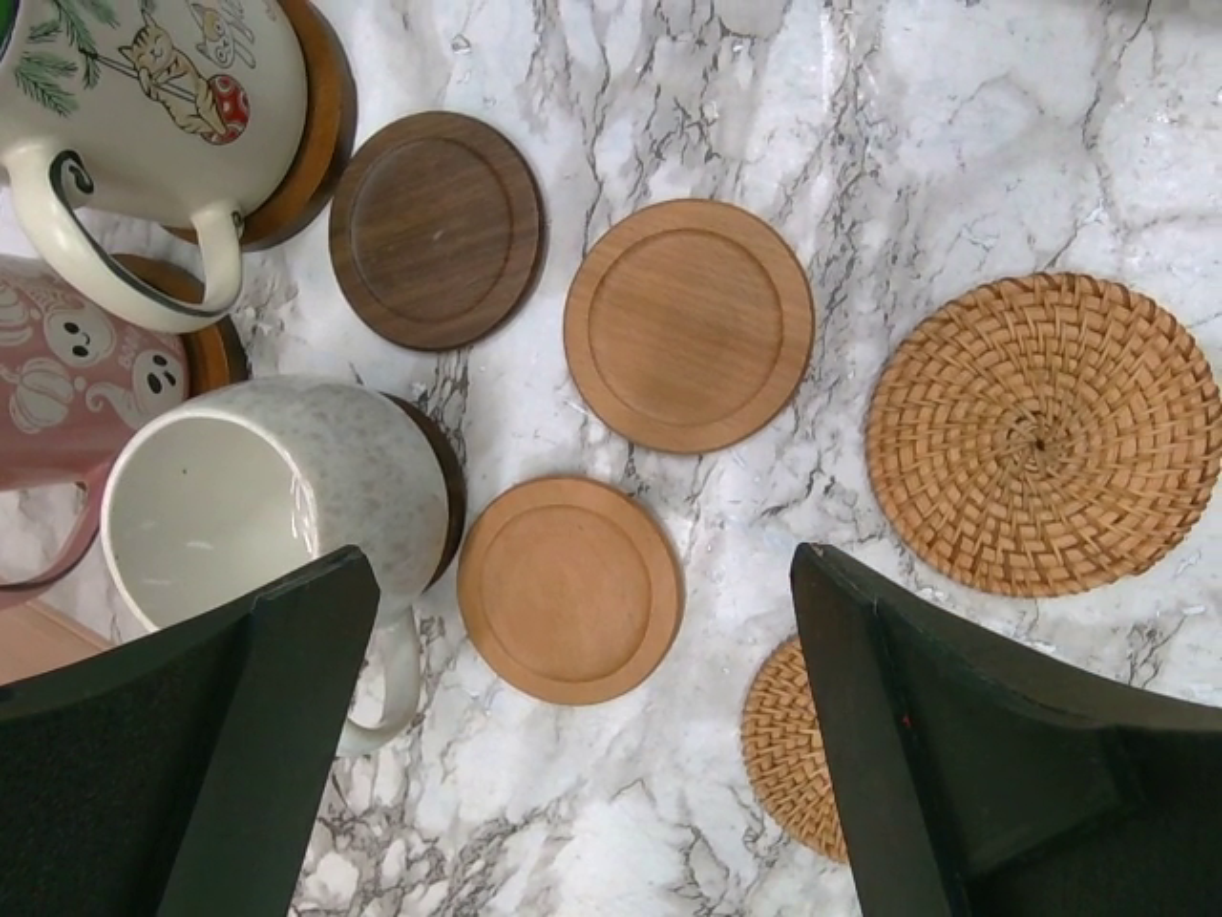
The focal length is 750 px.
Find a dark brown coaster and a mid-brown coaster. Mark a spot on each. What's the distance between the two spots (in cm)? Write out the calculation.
Dark brown coaster: at (440, 211), depth ≈ 28.4 cm
Mid-brown coaster: at (1045, 430), depth ≈ 24.5 cm
Difference in the image plane ≈ 22.5 cm
Depth difference = 28.4 − 24.5 = 3.9 cm
Distance = √(difference in the image plane² + depth difference²) = √(22.5² + 3.9²) = 22.8 cm
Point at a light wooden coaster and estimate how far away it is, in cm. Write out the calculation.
Position in the image: (690, 316)
Edge pixels: (690, 201), (690, 451)
Apparent size = 451 − 201 = 250 px
Real size ≈ 8.8 cm
Distance from the camera = focal length × real size / apparent size = 750 × 8.8 / 250 = 26.4 cm
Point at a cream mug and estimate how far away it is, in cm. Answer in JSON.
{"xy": [149, 109], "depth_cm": 22.6}
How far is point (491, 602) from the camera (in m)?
0.297
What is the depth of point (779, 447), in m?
0.270
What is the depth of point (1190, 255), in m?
0.234
